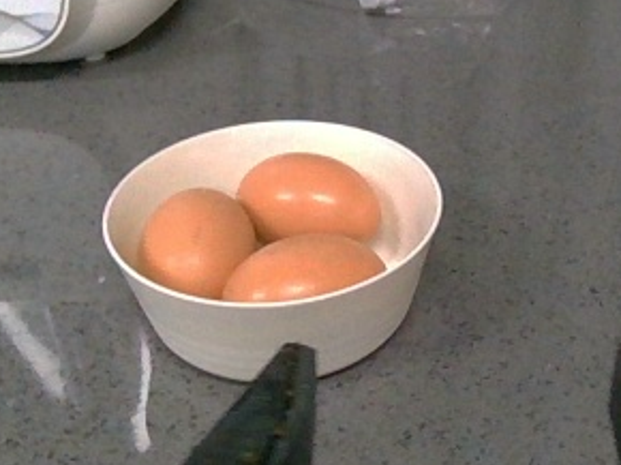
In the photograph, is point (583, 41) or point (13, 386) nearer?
point (13, 386)

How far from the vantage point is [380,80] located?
0.50 meters

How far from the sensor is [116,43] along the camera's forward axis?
1.705 feet

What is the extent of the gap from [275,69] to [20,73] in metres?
0.15

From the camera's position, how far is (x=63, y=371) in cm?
30.7

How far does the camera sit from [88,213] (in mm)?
391

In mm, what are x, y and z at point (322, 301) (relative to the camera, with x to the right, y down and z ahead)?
(4, 20, 257)

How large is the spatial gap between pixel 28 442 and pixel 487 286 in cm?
17.1

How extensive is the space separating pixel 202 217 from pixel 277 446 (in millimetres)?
223

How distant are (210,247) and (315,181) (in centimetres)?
5.2

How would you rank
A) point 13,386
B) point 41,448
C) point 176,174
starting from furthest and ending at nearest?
point 176,174
point 13,386
point 41,448

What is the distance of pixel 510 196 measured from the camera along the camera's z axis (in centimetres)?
38.3

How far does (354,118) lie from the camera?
455mm

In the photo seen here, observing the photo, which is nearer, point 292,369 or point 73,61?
point 292,369

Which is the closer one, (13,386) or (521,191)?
(13,386)

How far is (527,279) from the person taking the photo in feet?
1.09

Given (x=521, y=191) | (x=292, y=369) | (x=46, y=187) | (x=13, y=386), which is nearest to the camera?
(x=292, y=369)

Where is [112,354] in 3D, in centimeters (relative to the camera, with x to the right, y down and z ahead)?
(-7.0, 4.3, 31.2)

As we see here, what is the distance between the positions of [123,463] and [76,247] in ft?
0.41

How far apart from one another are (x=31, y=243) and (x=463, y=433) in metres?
0.20

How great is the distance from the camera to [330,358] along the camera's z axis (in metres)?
0.28

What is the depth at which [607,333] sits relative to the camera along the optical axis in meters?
0.30

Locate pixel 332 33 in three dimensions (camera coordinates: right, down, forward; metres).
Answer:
(0.015, -0.133, 0.561)
